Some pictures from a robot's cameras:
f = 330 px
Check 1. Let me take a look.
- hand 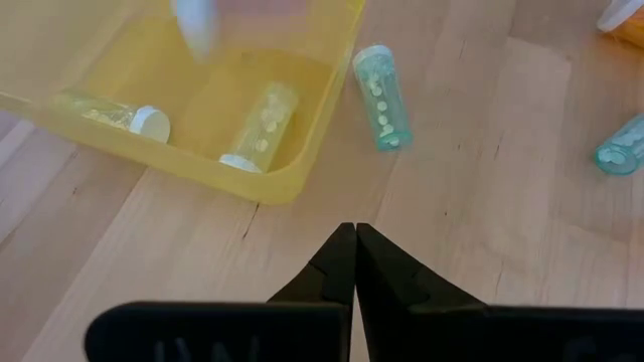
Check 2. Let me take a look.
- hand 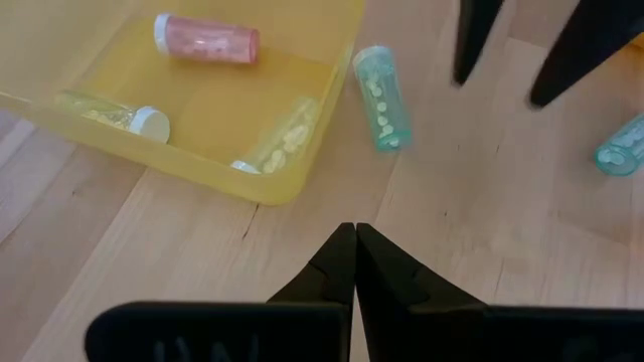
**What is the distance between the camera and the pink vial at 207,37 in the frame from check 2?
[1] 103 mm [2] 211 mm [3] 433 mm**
[2]

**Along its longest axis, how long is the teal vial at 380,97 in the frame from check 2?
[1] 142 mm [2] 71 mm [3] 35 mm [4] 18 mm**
[2]

